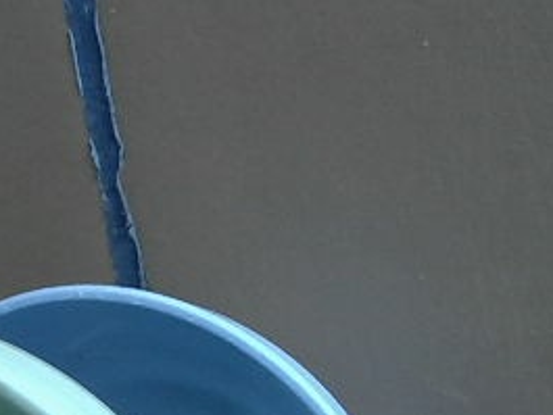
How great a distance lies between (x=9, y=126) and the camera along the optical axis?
10.83 inches

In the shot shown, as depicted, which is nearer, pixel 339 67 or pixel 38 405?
pixel 38 405

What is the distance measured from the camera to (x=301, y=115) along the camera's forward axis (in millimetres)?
252

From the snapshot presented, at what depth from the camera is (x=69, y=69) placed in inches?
10.59

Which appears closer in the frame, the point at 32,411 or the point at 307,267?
the point at 32,411

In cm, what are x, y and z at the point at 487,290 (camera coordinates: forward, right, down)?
(24.0, 5.0, 2.0)

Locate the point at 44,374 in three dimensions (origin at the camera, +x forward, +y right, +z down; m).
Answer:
(0.191, -0.047, 0.034)

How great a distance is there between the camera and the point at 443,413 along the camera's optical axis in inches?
9.60

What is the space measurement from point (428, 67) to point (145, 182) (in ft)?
0.266

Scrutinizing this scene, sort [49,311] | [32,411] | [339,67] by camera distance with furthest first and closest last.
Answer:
1. [339,67]
2. [49,311]
3. [32,411]

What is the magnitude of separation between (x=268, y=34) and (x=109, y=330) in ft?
0.286

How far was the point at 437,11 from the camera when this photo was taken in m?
0.242

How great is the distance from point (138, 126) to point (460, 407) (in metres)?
0.111

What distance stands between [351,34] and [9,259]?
117mm

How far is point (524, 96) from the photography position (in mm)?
237

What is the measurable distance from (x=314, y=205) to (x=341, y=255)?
0.048 ft

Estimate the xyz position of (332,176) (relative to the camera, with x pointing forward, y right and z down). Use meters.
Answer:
(0.250, 0.014, -0.008)

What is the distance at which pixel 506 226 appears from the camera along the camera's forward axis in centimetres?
23.9

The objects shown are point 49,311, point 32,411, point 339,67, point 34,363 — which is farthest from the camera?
point 339,67

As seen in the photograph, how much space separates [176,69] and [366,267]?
0.073 metres

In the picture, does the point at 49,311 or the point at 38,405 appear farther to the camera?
the point at 49,311

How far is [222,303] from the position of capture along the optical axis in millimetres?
259

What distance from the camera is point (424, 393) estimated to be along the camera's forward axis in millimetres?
245
